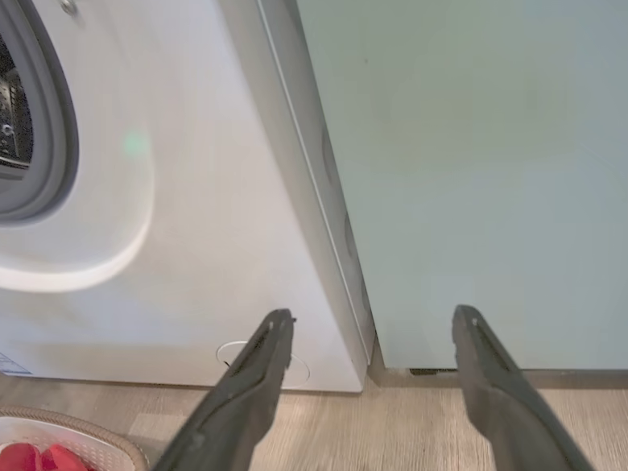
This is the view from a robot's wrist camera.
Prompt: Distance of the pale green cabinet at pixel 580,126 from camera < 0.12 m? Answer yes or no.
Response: No

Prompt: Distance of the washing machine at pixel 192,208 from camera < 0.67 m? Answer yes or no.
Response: Yes

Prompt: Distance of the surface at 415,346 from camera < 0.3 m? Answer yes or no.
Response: No

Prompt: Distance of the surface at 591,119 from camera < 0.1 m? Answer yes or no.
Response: No

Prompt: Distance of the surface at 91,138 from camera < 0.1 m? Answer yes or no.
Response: No

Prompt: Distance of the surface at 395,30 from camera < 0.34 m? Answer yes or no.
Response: Yes

